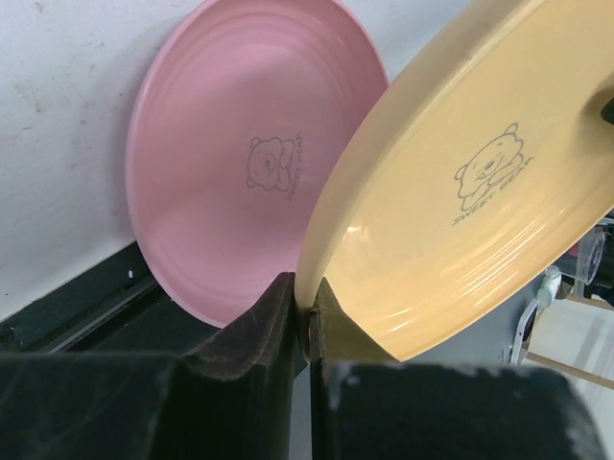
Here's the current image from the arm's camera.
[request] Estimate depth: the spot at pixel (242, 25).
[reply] The depth is 211mm.
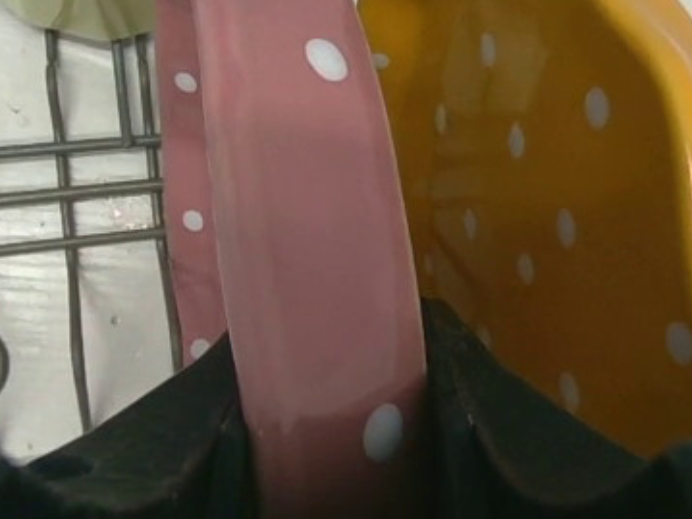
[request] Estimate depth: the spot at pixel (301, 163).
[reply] The depth is 101mm.
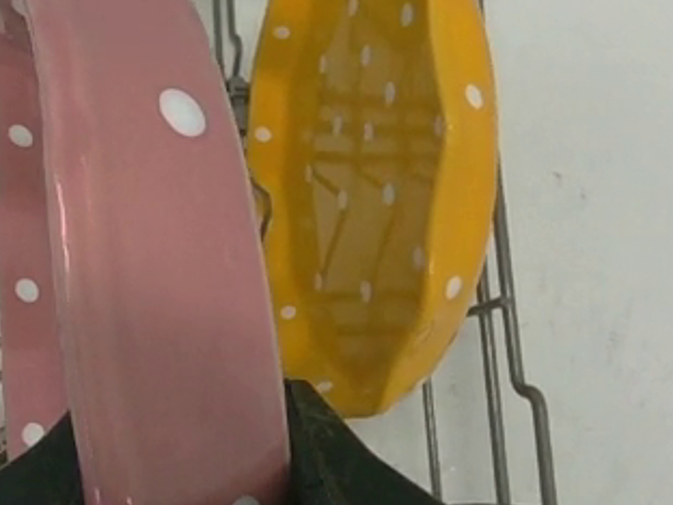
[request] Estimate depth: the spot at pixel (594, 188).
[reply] The depth is 510mm.
